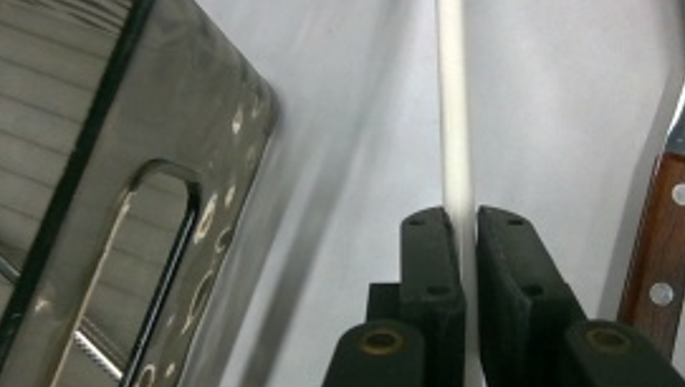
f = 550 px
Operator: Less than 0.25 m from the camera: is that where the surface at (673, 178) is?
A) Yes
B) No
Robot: A
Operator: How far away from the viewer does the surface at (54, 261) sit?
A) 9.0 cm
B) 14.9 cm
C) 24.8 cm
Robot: A
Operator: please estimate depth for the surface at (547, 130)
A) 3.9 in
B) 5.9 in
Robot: B
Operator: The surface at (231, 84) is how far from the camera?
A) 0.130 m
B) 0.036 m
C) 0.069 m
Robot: A
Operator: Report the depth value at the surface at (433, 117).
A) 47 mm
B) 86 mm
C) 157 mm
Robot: C
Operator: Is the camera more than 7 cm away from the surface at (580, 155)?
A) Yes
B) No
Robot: A
